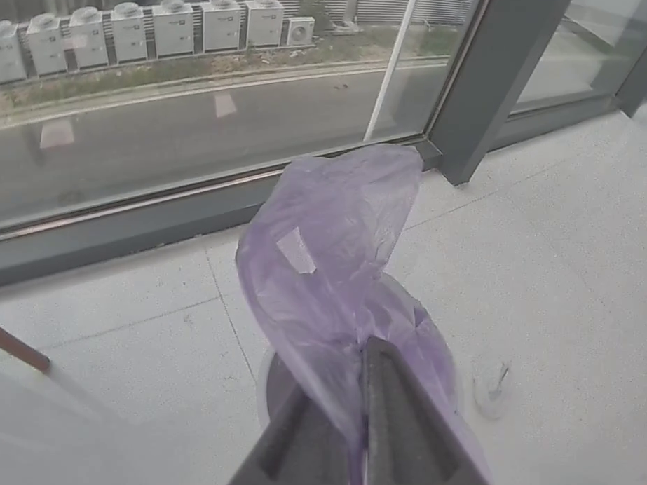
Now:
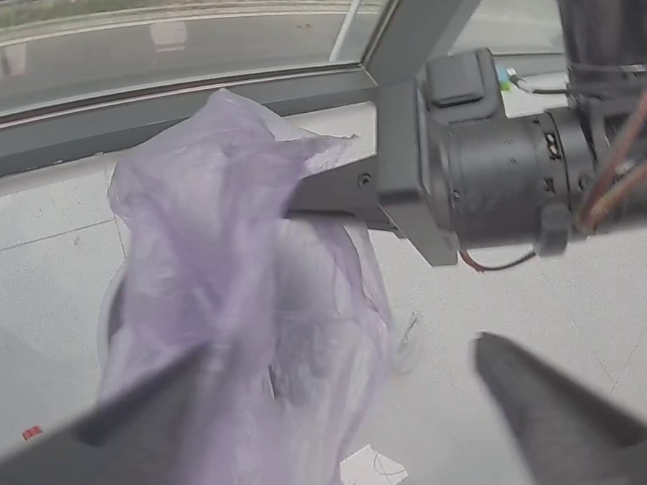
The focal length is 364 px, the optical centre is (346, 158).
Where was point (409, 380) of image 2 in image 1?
[501, 426]
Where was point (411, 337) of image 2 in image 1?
[500, 386]
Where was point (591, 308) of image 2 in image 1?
out of view
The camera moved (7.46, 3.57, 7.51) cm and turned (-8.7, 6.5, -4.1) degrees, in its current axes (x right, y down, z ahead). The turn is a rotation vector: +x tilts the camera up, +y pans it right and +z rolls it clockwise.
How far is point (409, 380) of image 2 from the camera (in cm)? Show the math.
Match in image 1: (501, 426)
Lens distortion: too large to triangulate
Estimated depth ≈ 54.3 cm
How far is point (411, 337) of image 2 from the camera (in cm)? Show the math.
Match in image 1: (500, 386)
Lens distortion: too large to triangulate
Estimated depth ≈ 59.1 cm
